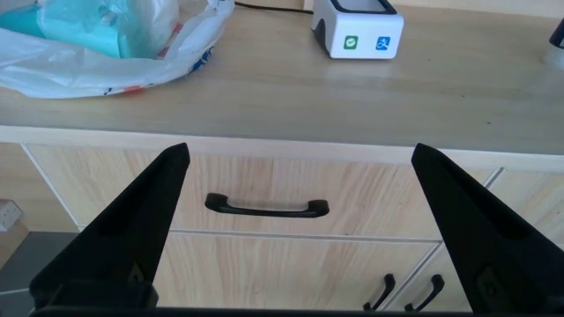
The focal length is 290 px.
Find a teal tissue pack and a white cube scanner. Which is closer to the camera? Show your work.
Teal tissue pack: at (97, 25), depth ≈ 25.7 cm
White cube scanner: at (357, 26), depth ≈ 35.8 cm
Depths: 25.7 < 35.8
Closer to the camera: teal tissue pack
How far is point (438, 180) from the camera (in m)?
0.11
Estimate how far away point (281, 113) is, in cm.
28.4
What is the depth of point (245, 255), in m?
0.39
